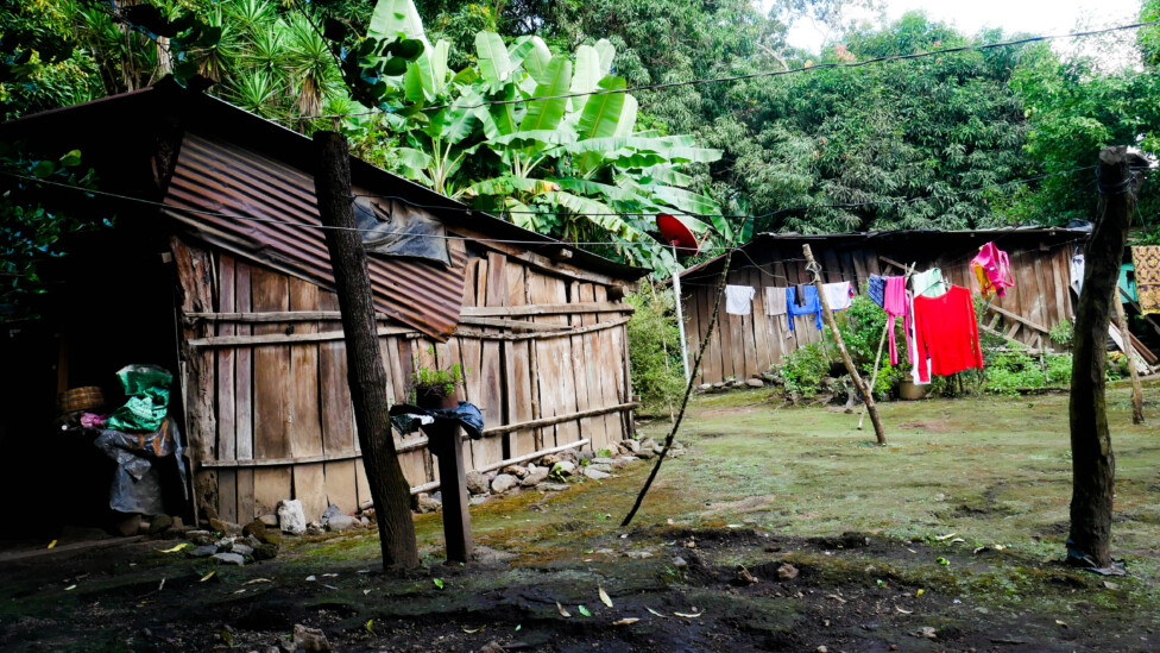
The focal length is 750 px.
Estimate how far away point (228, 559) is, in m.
5.215
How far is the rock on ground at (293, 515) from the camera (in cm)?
613.7
